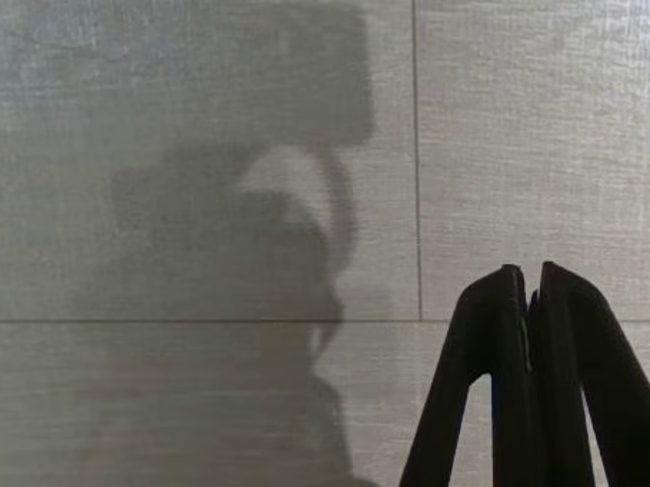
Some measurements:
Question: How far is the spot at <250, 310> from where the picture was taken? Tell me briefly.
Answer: It's roughly 46.6 centimeters from the lens.

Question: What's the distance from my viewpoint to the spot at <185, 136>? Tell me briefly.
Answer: Somewhere near 44.2 centimeters.

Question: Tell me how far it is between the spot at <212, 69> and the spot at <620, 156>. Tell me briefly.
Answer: 18.7 centimeters or so.

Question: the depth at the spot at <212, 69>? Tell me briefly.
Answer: Around 43.1 centimeters.

